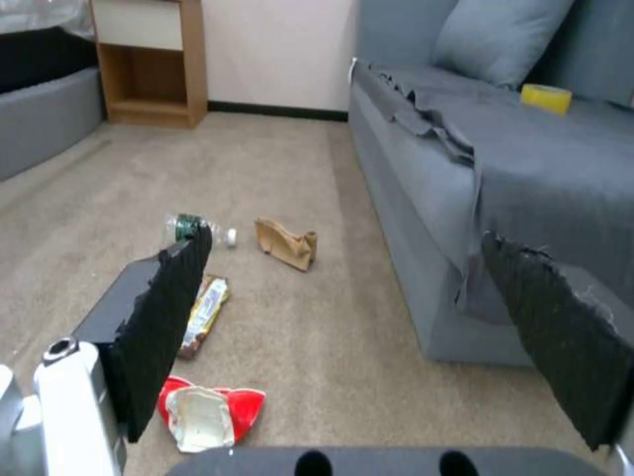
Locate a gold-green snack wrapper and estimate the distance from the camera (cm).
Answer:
[206,311], 65.9 cm

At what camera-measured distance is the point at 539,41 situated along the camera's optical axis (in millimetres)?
1040

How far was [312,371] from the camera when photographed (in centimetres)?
59.8

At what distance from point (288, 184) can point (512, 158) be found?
2.690ft

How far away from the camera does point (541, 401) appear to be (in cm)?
58.9

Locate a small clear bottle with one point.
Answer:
[191, 227]

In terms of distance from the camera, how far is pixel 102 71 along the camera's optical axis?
4.791 ft

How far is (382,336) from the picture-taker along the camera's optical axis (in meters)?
0.678

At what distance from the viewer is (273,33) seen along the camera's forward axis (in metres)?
1.743

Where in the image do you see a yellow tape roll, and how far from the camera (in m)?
(545, 97), 0.855 m

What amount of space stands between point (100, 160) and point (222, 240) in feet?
2.266

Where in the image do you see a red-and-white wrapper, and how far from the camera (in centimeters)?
(207, 414), 47.5 centimeters

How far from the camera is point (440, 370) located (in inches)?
24.54

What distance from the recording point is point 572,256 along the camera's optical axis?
47.5cm

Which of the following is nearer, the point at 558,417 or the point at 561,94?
the point at 558,417

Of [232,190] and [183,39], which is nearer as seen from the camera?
[232,190]

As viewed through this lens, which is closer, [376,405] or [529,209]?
[529,209]

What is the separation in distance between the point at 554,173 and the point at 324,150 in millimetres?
1122

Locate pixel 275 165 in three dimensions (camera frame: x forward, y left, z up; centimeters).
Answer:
(132.7, 17.2, 22.8)

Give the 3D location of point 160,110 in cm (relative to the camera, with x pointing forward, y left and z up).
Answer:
(155.1, 76.0, 46.8)

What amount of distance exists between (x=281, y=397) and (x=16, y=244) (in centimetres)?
74.5
